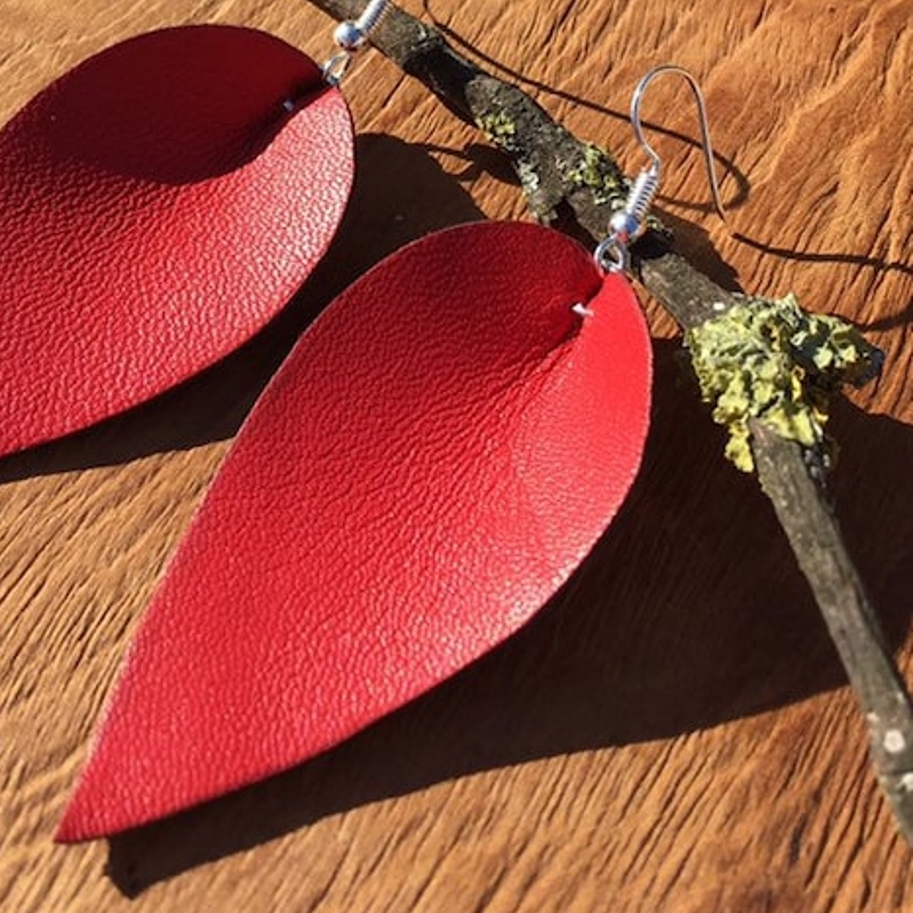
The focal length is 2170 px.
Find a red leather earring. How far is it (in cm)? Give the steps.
Position in the image: (386, 510)
Edge pixels: (81, 839), (657, 69)
Apparent size = √((657 - 81)² + (839 - 69)²) = 962 px
True size ≈ 8.3 cm
Distance = focal length × true size / apparent size = 2170 × 8.3 / 962 = 18.7 cm
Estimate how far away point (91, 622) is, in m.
0.189
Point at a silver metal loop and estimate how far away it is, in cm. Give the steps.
Position in the image: (651, 175)
Edge pixels: (616, 271), (688, 71)
Apparent size = √((688 - 616)² + (271 - 71)²) = 213 px
True size ≈ 1.9 cm
Distance = focal length × true size / apparent size = 2170 × 1.9 / 213 = 19.4 cm
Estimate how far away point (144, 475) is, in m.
0.196
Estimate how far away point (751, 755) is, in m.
0.182
